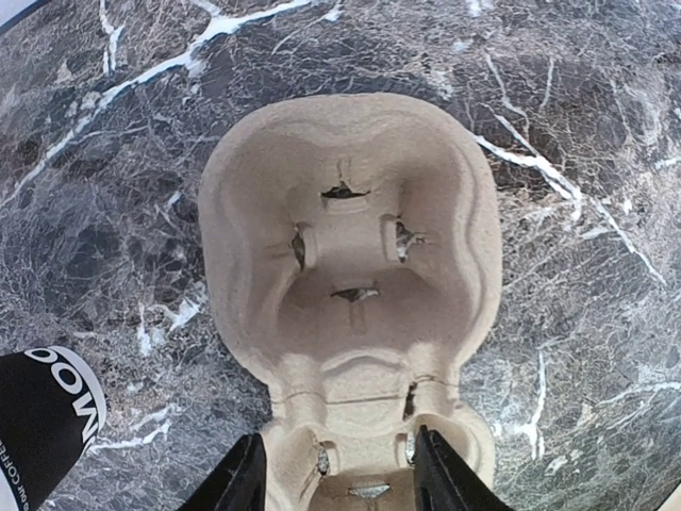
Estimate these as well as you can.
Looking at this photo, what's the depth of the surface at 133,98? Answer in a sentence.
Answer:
The distance between the camera and the surface at 133,98 comes out to 6.3 inches.
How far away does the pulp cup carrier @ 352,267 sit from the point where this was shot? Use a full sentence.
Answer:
From the lens, the pulp cup carrier @ 352,267 is about 6.5 inches away.
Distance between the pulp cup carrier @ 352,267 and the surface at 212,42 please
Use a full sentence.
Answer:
The actual distance between the pulp cup carrier @ 352,267 and the surface at 212,42 is close to 5.3 inches.
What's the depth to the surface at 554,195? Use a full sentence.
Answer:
From the viewpoint of this photo, the surface at 554,195 is 6.4 inches away.
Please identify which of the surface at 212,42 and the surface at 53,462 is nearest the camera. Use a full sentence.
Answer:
For the surface at 212,42 versus the surface at 53,462, closer to the camera is the surface at 53,462.
